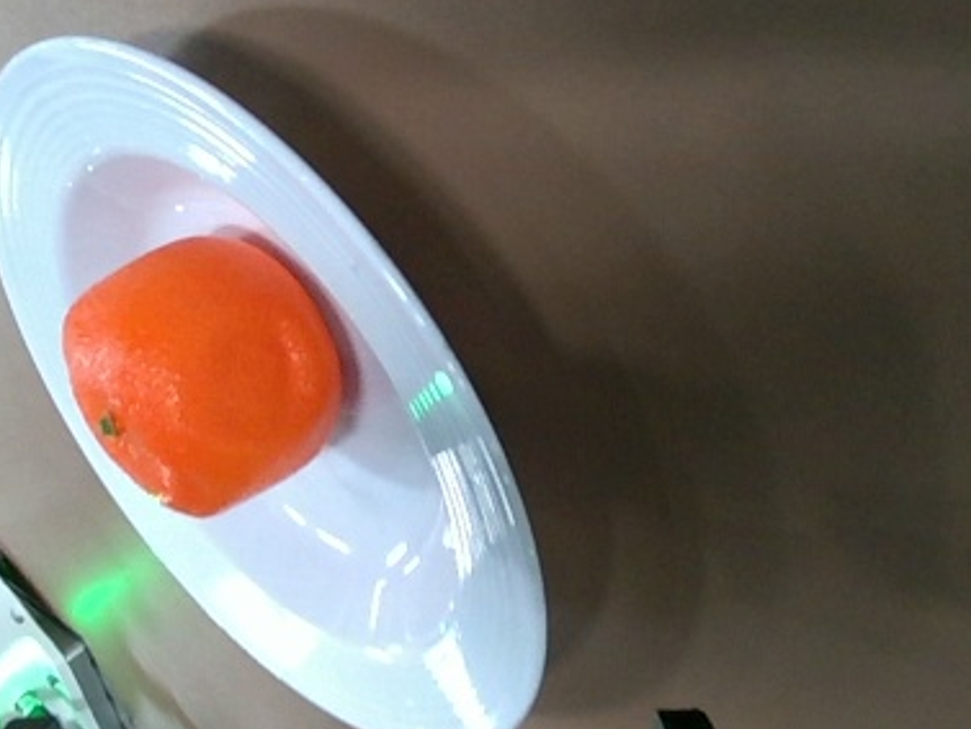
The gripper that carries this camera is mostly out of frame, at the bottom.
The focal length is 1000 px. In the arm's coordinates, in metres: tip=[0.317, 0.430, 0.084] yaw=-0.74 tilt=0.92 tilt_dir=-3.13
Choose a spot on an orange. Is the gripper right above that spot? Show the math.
Orange: at (202, 349)
Spot straight below the gripper: (651, 454)
Offset right in the image ≈ -0.096 m
Offset up in the image ≈ 0.003 m
Image right, in the arm's axes = (cos(yaw), sin(yaw)) = (cos(-0.74), sin(-0.74)) = (0.738, -0.674)
Image up, in the arm's axes = (-sin(yaw), cos(yaw)) = (0.674, 0.738)
Move = offset right × image right + offset up × image up = -0.096 × (0.738, -0.674) + 0.003 × (0.674, 0.738) = (-0.069, 0.067) m
New position = tip + move = (0.317, 0.430) + (-0.069, 0.067) = (0.248, 0.497) m
Distance to move = √((-0.069)² + 0.067²) = 0.096 m
Lined up (within 0.02 m)? 0.096 ≥ 0.02, so no
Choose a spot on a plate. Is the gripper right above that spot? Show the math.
Plate: at (374, 578)
Spot straight below the gripper: (651, 454)
Offset right in the image ≈ -0.069 m
Offset up in the image ≈ -0.083 m
Image right, in the arm's axes = (cos(yaw), sin(yaw)) = (cos(-0.74), sin(-0.74)) = (0.738, -0.674)
Image up, in the arm's axes = (-sin(yaw), cos(yaw)) = (0.674, 0.738)
Move = offset right × image right + offset up × image up = -0.069 × (0.738, -0.674) + (-0.083) × (0.674, 0.738) = (-0.107, -0.015) m
New position = tip + move = (0.317, 0.430) + (-0.107, -0.015) = (0.210, 0.415) m
Distance to move = √((-0.107)² + (-0.015)²) = 0.108 m
Lined up (within 0.02 m)? 0.108 ≥ 0.02, so no
